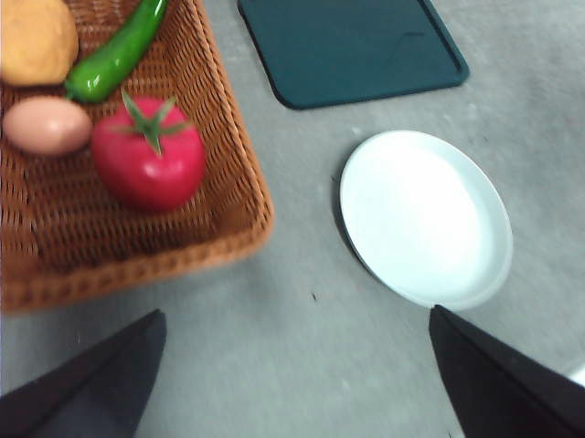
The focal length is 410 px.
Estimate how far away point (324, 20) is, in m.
0.494
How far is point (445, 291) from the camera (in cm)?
39.6
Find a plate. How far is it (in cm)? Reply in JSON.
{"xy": [426, 219], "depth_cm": 42.6}
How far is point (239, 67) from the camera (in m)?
0.435
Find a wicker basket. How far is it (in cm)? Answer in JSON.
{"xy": [234, 151], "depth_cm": 32.5}
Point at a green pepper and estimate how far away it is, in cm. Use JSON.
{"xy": [119, 53], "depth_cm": 35.0}
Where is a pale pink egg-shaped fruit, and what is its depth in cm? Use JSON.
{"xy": [46, 124], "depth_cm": 30.0}
